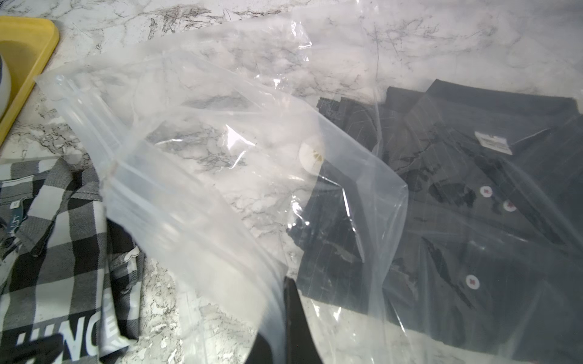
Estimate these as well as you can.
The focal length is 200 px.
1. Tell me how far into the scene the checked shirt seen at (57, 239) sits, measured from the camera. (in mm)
~237 millimeters
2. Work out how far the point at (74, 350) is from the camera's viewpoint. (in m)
~0.196 meters
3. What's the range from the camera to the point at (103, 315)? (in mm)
~211 millimeters
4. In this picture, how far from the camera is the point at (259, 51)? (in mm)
~337 millimeters
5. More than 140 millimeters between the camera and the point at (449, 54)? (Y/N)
Y
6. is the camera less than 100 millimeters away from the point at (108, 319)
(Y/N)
N
